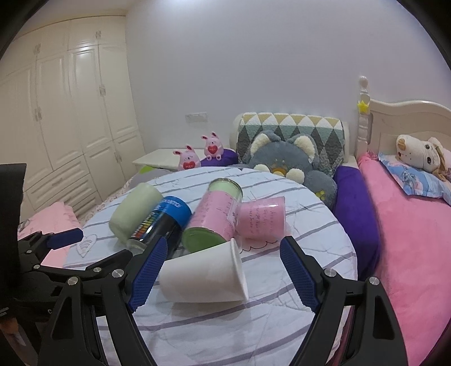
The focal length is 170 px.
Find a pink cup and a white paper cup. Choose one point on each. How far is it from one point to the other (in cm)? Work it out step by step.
Pink cup: at (261, 221), depth ~ 23.6 cm
White paper cup: at (203, 274), depth ~ 15.4 cm
Gap in the image plane ~ 8.2 cm
Depth gap = 23.6 - 15.4 = 8.2 cm
Straight-line distance = sqrt(gap in the image plane**2 + depth gap**2) = sqrt(8.2**2 + 8.2**2) = 11.6 cm
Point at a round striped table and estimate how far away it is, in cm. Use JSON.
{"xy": [309, 224], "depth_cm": 27.0}
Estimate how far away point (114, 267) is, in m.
0.116
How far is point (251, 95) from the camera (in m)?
1.082
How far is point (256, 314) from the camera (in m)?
0.156
